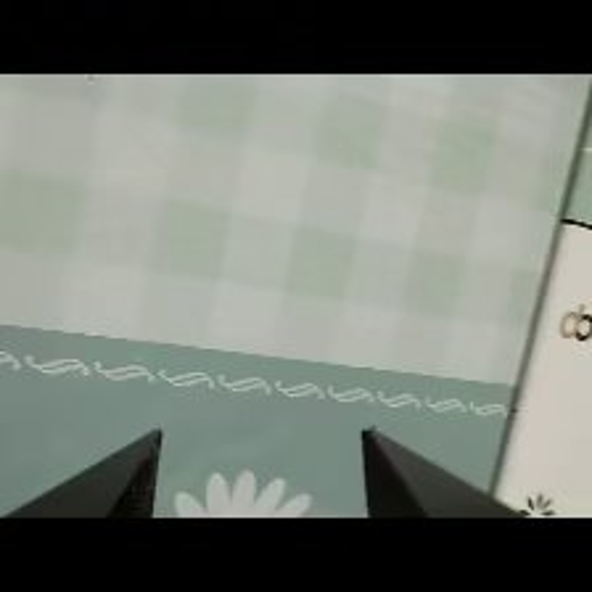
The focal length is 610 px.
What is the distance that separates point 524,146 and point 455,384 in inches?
6.46

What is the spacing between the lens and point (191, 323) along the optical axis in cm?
34.9

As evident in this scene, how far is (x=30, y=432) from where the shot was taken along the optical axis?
328mm

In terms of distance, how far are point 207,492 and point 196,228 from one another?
157mm

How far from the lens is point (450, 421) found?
0.414 meters

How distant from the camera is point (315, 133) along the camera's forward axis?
361 mm

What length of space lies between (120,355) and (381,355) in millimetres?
166

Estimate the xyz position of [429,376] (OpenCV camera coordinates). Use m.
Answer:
(0.115, 0.031, 0.404)

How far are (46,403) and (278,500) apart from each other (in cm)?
15.4

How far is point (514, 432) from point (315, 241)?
205mm

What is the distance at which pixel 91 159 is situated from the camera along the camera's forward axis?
1.057 ft

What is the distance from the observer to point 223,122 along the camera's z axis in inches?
13.53

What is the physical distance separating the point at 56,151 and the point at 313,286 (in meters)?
0.163

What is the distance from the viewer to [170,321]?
34.5 centimetres

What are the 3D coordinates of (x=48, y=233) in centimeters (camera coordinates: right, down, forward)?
(-11.0, -5.0, 31.9)

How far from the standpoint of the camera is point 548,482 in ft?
1.483

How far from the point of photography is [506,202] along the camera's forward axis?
40.4 centimetres

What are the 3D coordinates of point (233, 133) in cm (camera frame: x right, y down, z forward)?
(-1.3, -11.2, 34.6)
